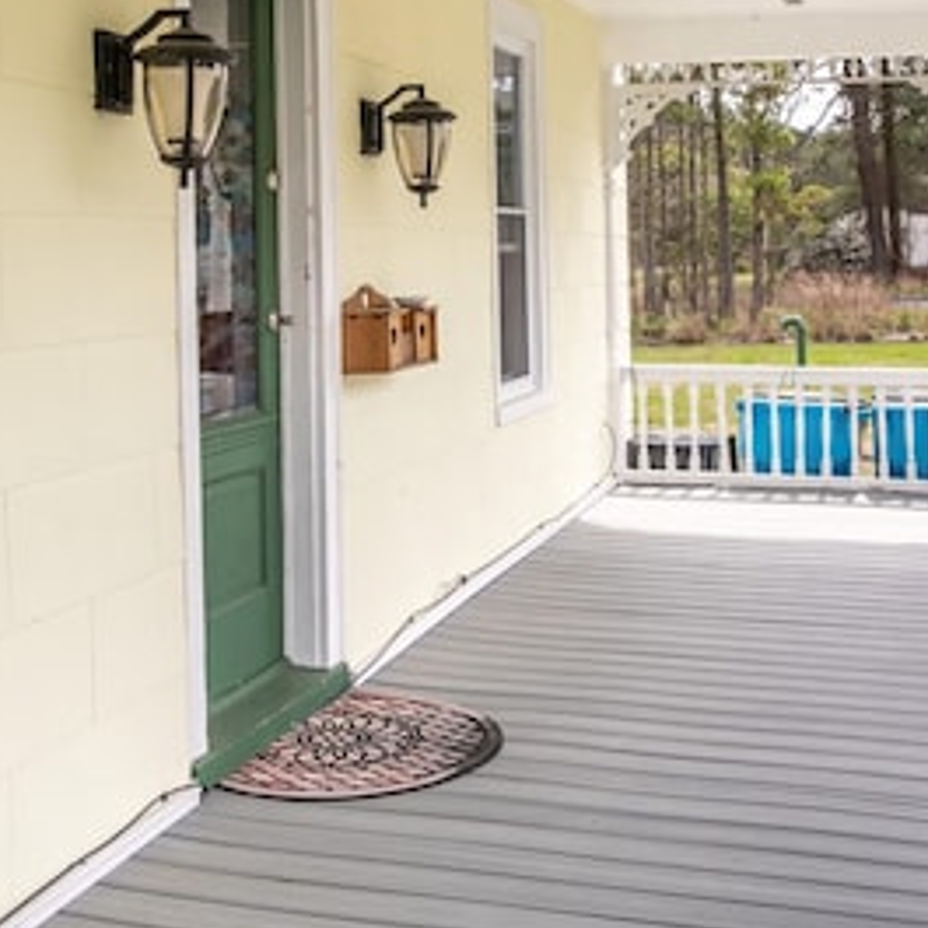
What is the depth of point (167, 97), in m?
3.424
